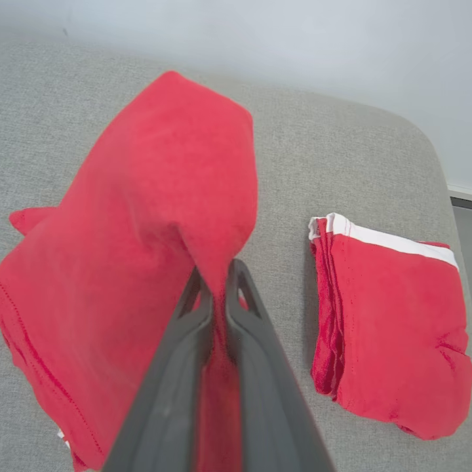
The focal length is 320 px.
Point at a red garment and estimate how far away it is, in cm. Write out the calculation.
Pixel: (391, 366)
Opposite edges: (391, 235), (392, 421)
Size in pixels = √((392 - 391)² + (421 - 235)²) = 186 px
Physical size ≈ 14.9 cm
Depth = focal length × physical size / size in pixels = 320 × 14.9 / 186 = 25.6 cm
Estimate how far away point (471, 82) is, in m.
0.472
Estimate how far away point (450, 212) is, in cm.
36.2
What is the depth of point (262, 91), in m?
0.363
